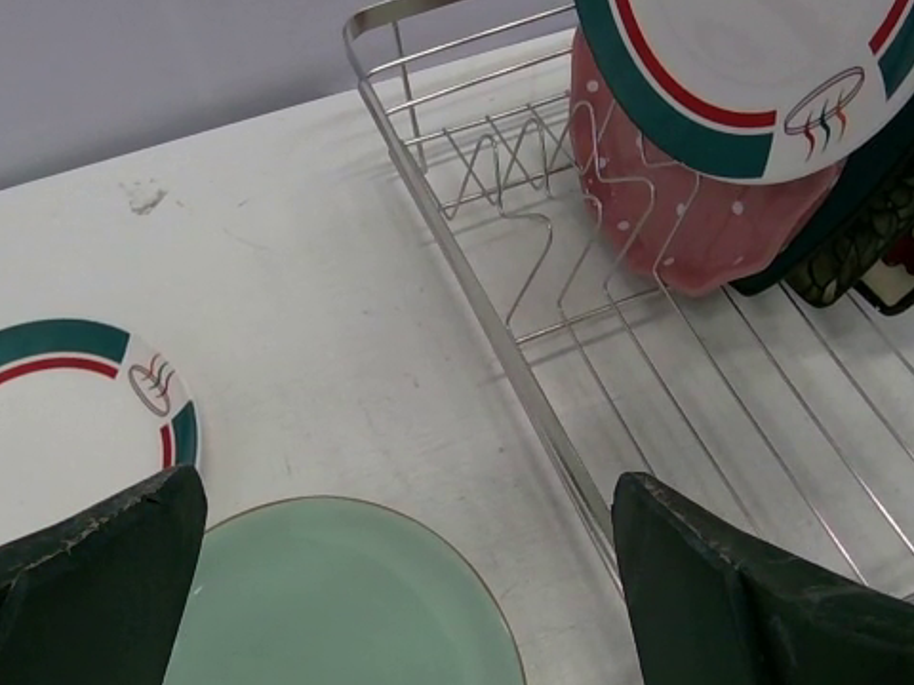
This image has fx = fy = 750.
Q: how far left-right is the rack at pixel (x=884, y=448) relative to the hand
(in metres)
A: Right by 0.241 m.
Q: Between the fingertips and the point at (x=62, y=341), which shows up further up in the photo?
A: The point at (x=62, y=341).
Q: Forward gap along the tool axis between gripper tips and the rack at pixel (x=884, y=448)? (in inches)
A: 5.8 in.
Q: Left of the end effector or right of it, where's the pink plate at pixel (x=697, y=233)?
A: Right.
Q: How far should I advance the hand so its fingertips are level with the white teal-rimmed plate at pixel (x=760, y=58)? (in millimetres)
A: 226 mm.
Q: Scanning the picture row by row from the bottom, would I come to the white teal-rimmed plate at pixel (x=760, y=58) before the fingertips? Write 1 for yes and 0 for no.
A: 0.
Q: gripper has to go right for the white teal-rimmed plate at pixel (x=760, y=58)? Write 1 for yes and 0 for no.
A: 1
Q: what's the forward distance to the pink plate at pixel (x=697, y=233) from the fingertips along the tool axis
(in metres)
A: 0.246 m.
